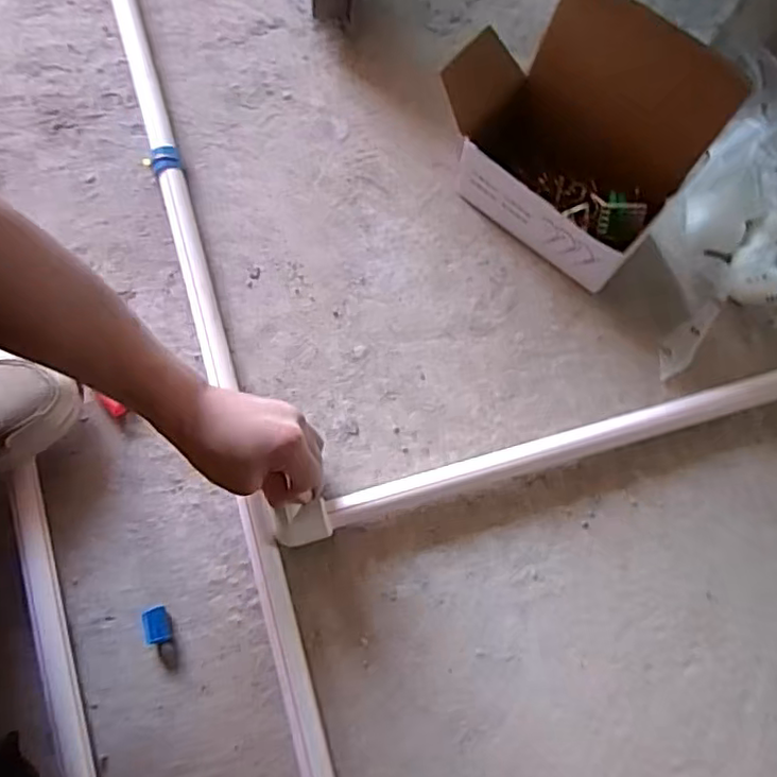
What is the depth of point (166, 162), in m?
0.663
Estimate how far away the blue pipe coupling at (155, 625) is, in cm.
55.5
